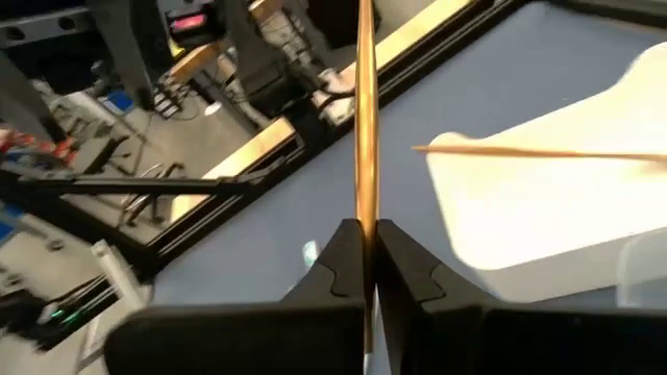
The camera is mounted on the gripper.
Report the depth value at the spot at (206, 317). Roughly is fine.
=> 35 millimetres
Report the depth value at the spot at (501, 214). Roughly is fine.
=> 309 millimetres
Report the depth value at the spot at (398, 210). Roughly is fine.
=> 379 millimetres
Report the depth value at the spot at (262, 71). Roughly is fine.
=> 443 millimetres
